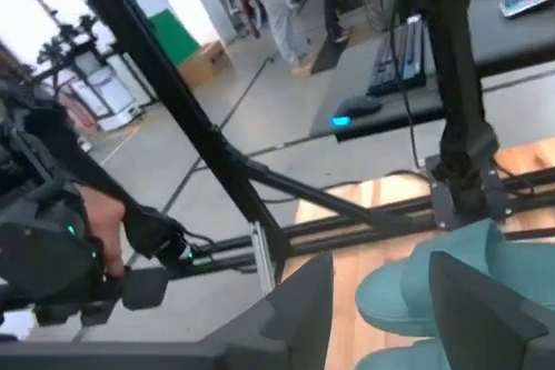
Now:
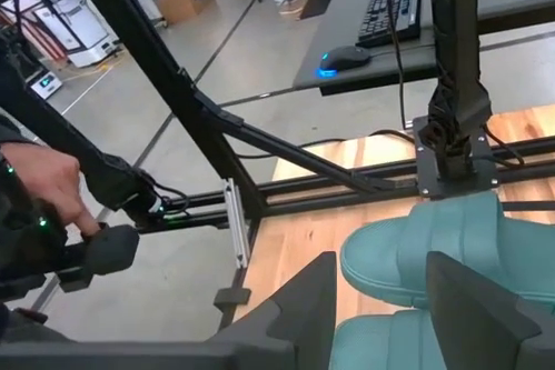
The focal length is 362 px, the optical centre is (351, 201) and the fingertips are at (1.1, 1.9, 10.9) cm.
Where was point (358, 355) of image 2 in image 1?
out of view
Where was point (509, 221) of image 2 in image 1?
[524, 242]
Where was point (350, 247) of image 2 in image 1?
[366, 285]
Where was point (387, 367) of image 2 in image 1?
out of view
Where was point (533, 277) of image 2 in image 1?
[541, 290]
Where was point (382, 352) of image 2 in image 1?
out of view
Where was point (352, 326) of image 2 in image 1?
[373, 360]
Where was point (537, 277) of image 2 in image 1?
[545, 290]
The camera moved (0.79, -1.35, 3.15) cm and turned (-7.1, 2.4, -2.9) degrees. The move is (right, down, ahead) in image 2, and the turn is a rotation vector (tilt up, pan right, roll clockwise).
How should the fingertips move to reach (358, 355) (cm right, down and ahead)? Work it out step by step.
Same point in image 1: out of view, so can't triangulate
Estimated depth ≈ 27.2 cm
Right of the camera = (x - centre x) * depth / focal length = (358 - 351) * 27.2 / 362 = 0.5 cm
Down from the camera = (y - centre y) * depth / focal length = (355 - 201) * 27.2 / 362 = 11.6 cm
Offset = (right, down, depth) - fingertips = (0.5, 11.6, 27.2) - (1.1, 1.9, 10.9) = (-0.6, 9.7, 16.3) cm
Is that point where the fingertips would close? no
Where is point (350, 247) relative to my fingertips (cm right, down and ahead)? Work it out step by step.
Same point in image 1: (366, 285)
Lens distortion: small
Corrected for the turn = (366, 285) rotated by (7.1, -2.4, 2.9) degrees = (348, 239)
Shift in y = 239 - 247 = -8 px, too small to triangulate
Estimated depth ≈ 33.6 cm
Right of the camera = (x - centre x) * depth / focal length = (350 - 351) * 33.6 / 362 = -0.1 cm
Down from the camera = (y - centre y) * depth / focal length = (247 - 201) * 33.6 / 362 = 4.3 cm
Offset = (right, down, depth) - fingertips = (-0.1, 4.3, 33.6) - (1.1, 1.9, 10.9) = (-1.2, 2.4, 22.7) cm
Is that point where the fingertips would close? no
